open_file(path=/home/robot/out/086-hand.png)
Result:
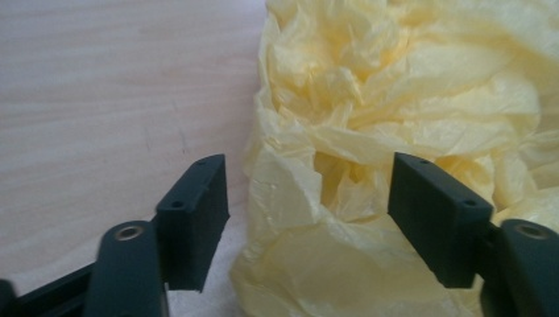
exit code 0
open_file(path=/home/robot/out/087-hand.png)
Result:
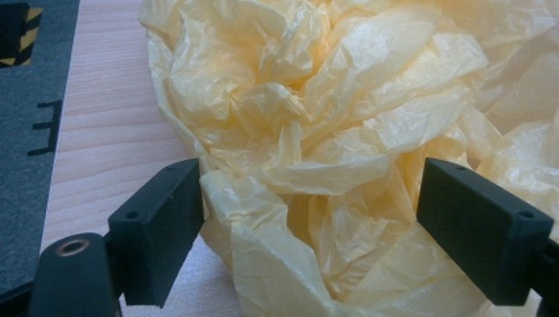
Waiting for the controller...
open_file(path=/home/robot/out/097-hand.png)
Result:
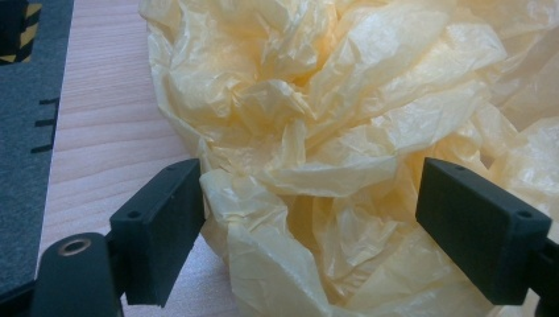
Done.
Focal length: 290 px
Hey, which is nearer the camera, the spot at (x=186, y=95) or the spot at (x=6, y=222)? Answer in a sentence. For the spot at (x=186, y=95) versus the spot at (x=6, y=222), closer to the camera is the spot at (x=186, y=95).
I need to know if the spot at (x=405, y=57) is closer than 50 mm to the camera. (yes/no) No.
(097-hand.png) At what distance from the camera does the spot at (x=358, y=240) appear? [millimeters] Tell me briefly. The spot at (x=358, y=240) sits 95 mm from the camera.
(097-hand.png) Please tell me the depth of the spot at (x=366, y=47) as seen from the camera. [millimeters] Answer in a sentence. The z-distance from the camera to the spot at (x=366, y=47) is 84 mm.
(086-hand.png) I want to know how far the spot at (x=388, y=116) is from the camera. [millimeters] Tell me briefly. The camera depth at the spot at (x=388, y=116) is 132 mm.
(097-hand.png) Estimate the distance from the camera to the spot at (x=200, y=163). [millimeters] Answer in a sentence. The distance from the camera to the spot at (x=200, y=163) is 91 mm.
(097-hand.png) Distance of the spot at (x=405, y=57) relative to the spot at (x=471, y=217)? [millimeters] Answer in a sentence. The distance from the spot at (x=471, y=217) to the spot at (x=405, y=57) is 49 mm.
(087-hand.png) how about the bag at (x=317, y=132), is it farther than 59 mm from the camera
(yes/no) Yes.
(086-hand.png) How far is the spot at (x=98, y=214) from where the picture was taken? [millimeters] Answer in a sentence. From the lens, the spot at (x=98, y=214) is about 152 mm away.
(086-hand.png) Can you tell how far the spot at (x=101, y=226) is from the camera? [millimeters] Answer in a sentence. Measured from the camera, the spot at (x=101, y=226) is 148 mm away.
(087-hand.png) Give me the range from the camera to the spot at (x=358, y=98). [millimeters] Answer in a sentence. Seen from the camera, the spot at (x=358, y=98) lies at a depth of 90 mm.
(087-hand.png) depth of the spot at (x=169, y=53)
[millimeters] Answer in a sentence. The distance between the lens and the spot at (x=169, y=53) is 104 mm.
